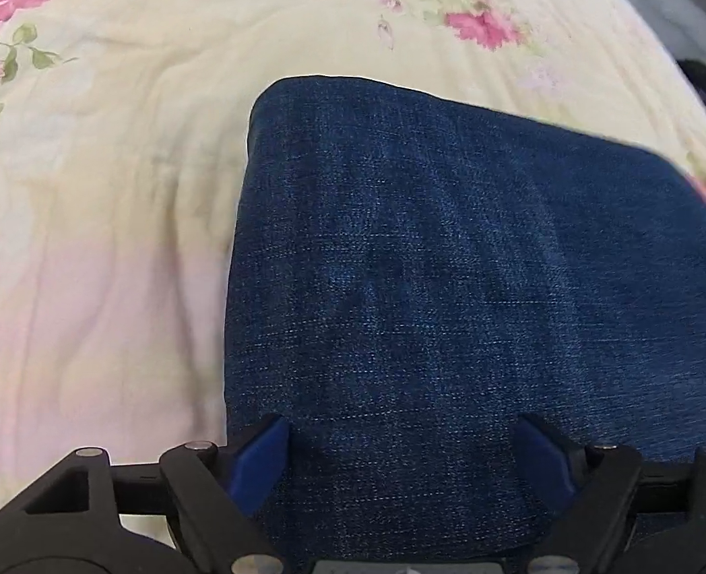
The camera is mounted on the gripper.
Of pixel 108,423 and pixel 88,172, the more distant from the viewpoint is pixel 88,172.
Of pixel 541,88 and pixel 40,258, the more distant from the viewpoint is pixel 541,88.
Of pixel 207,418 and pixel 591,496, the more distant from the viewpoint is pixel 207,418.
